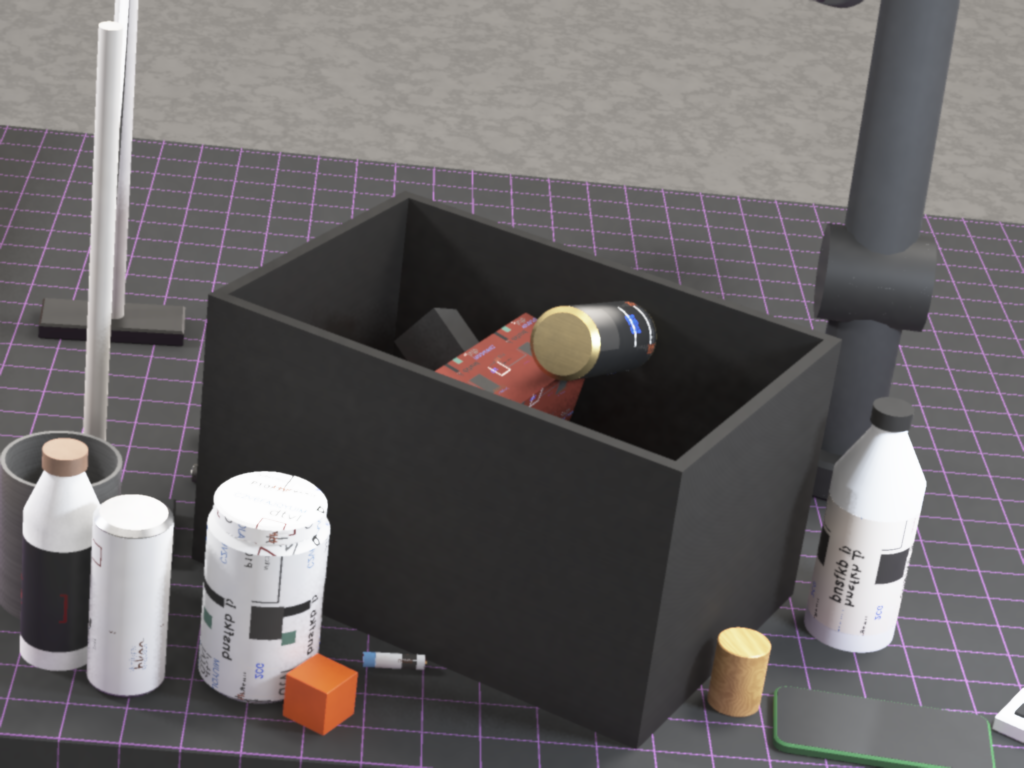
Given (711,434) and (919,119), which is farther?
(919,119)

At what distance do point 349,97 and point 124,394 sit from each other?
288.8cm

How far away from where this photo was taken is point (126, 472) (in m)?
1.970

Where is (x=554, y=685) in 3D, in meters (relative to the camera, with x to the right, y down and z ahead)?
(0.030, 0.209, 1.730)

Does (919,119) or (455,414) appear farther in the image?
(919,119)

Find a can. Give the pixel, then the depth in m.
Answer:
[129, 595], 1.657 m

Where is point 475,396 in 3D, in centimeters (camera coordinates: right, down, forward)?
(-2.5, 0.8, 167.7)

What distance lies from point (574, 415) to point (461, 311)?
123 mm

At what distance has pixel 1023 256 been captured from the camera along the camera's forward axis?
256.5 centimetres

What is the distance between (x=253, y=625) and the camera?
1.675 metres

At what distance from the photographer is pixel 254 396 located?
1.779 m

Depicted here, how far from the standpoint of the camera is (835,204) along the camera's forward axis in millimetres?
4704

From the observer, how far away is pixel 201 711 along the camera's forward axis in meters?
1.696

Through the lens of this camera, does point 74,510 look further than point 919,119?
No

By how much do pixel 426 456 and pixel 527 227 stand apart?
80.1cm

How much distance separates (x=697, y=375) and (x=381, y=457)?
278 mm

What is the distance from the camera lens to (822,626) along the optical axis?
185.8cm

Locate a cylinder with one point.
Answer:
(738,672)

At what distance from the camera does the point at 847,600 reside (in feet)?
6.028
